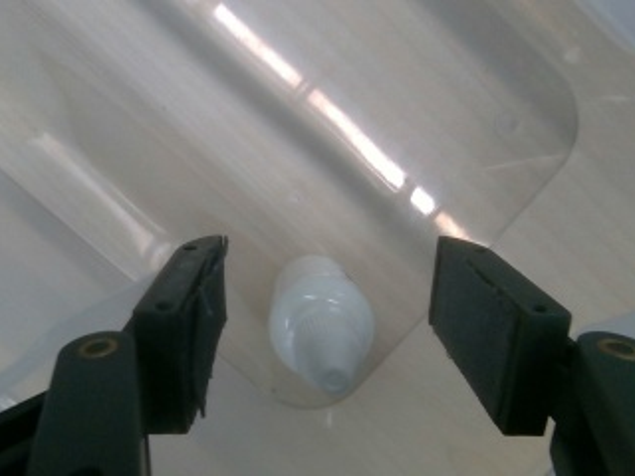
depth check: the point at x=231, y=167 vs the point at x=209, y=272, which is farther the point at x=231, y=167
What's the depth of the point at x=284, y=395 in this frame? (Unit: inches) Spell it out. seven inches
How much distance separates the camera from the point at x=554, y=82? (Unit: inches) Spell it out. seven inches
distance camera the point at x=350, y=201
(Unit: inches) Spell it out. seven inches
